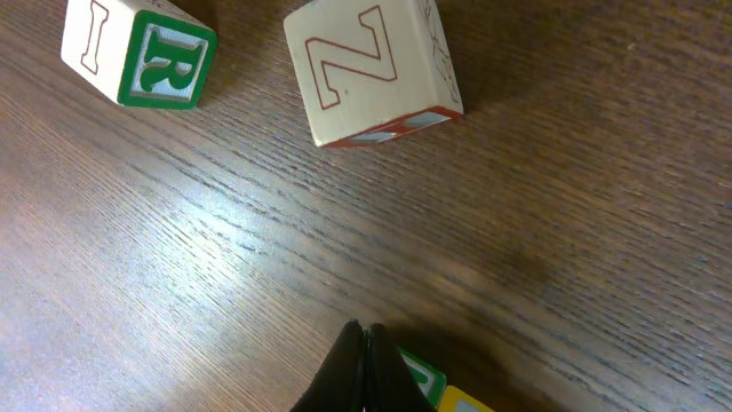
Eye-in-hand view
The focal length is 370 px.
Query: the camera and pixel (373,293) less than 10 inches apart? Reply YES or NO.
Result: YES.
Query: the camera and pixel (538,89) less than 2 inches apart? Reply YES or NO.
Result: NO.
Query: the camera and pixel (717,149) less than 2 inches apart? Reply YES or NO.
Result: NO.
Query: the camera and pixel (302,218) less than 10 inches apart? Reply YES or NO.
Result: YES.
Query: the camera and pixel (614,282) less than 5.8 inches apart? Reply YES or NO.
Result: YES.
